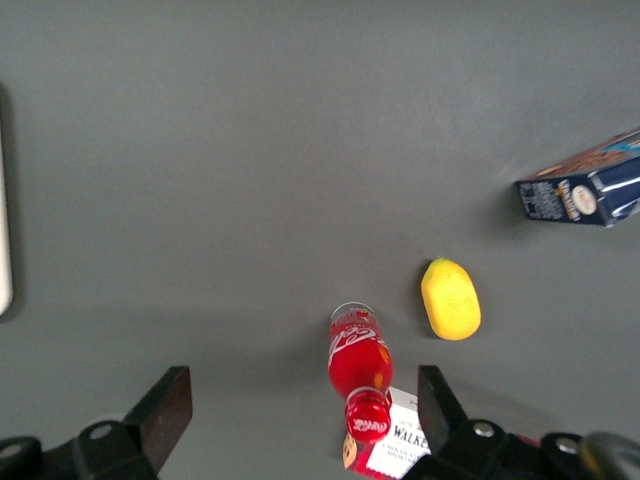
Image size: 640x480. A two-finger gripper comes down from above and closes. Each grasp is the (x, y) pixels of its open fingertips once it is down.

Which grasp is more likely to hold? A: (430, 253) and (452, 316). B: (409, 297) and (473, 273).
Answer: B

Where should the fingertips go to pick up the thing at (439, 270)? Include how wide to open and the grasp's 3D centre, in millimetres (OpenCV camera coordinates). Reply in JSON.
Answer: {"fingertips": [[413, 304], [476, 286]], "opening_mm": 67, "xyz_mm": [123, 57, 395]}

